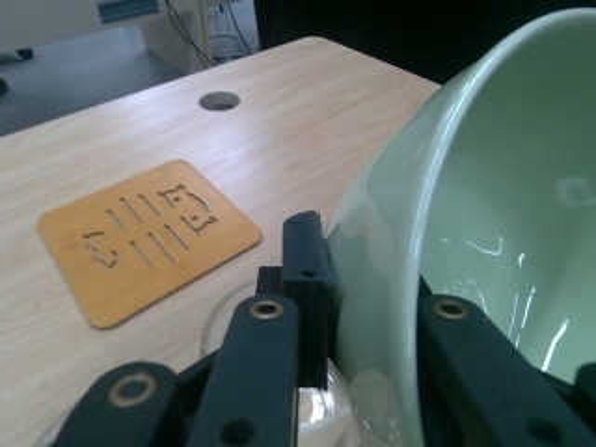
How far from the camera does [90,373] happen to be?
0.801ft

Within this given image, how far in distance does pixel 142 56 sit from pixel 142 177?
74.07 inches

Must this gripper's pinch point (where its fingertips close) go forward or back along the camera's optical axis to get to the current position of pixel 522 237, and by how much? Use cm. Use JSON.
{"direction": "forward", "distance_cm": 2.4}

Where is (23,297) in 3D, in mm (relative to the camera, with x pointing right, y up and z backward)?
(-194, -52, -281)

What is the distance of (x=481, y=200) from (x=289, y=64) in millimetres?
487

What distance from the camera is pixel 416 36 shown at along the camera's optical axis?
133.3cm

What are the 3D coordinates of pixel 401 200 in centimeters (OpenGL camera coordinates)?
(1.8, 0.4, -7.1)

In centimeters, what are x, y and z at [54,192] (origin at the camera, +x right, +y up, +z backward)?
(-22.0, 2.8, -36.0)

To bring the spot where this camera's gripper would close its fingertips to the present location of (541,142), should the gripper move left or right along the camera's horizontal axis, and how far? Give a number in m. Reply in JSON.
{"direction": "right", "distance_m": 0.065}

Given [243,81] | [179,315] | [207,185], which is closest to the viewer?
[179,315]

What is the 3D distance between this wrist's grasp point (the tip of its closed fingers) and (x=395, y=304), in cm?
4.9

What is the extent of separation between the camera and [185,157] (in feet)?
1.33

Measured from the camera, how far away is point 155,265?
0.990ft

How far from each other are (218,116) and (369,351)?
0.43m

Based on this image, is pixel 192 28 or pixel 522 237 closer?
pixel 522 237

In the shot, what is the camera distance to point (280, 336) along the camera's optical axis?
0.06 meters

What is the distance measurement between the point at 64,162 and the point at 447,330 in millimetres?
421

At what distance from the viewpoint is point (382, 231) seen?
7.4cm

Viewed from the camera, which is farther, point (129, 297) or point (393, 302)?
point (129, 297)

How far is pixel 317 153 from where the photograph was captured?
418 millimetres

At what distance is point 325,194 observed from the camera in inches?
14.63

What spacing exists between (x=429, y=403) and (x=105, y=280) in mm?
278

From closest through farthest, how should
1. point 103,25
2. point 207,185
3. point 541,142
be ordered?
point 541,142 → point 207,185 → point 103,25

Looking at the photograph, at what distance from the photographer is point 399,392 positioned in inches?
2.48

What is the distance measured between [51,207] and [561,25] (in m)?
0.38

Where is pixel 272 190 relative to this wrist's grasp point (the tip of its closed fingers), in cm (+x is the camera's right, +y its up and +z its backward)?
(-3.1, 3.7, -25.8)

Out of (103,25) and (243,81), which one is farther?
(103,25)
